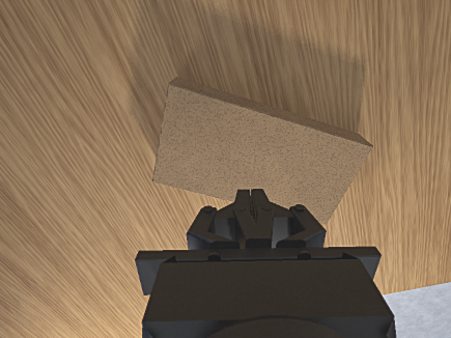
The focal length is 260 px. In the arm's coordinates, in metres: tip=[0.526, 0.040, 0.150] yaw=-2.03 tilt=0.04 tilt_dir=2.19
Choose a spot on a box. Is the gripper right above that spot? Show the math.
Box: pixel (253, 150)
Spot straight below the gripper: (246, 164)
Offset right in the picture ≈ 0.005 m
Offset up in the picture ≈ 0.011 m
Picture right, in the arm's axes = (cos(yaw), sin(yaw)) = (cos(-2.03), sin(-2.03)) = (-0.443, -0.896)
Picture up, in the arm's axes = (-sin(yaw), cos(yaw)) = (0.896, -0.443)
Move = offset right * picture right + offset up * picture up = 0.005 * (-0.443, -0.896) + 0.011 * (0.896, -0.443) = (0.008, -0.009) m
Target = tip + move = (0.526, 0.040) + (0.008, -0.009) = (0.534, 0.031) m
Length of the move = sqrt(0.008^2 + (-0.009)^2) = 0.012 m
Lined up (within 0.02 m)? 0.012 < 0.02, so yes
